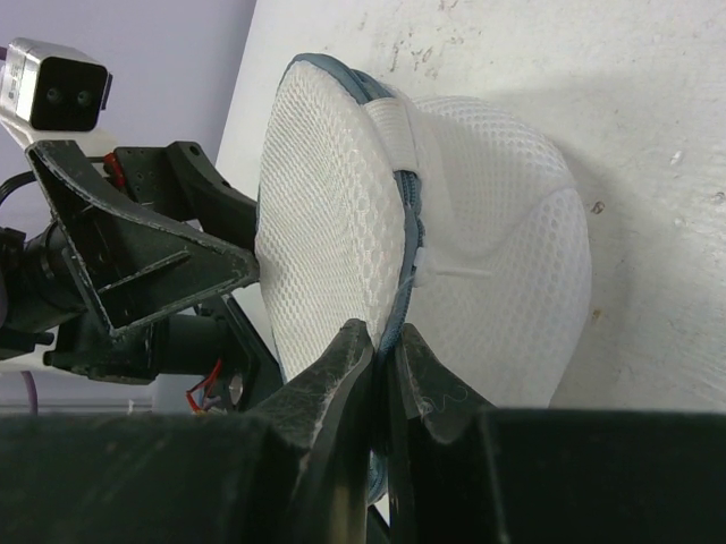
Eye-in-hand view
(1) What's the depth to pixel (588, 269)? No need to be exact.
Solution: roughly 0.17 m
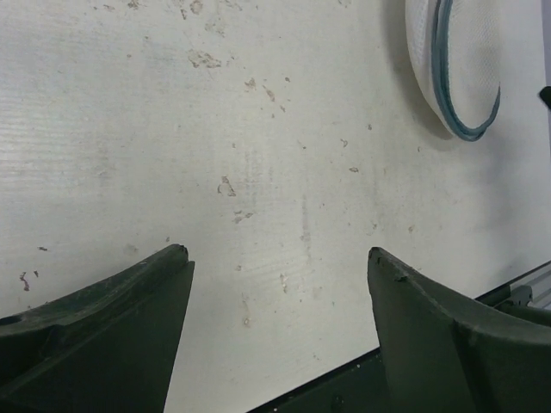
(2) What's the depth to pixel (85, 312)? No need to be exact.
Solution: roughly 0.08 m
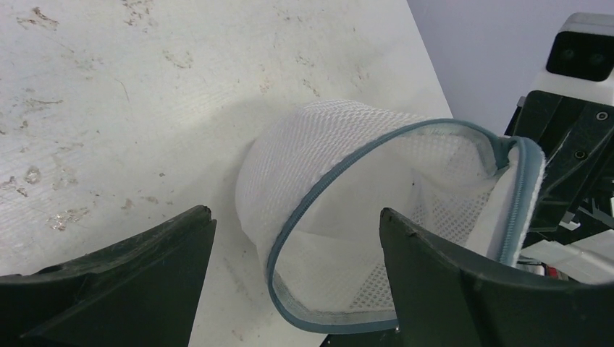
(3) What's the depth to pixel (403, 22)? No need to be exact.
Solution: roughly 0.56 m
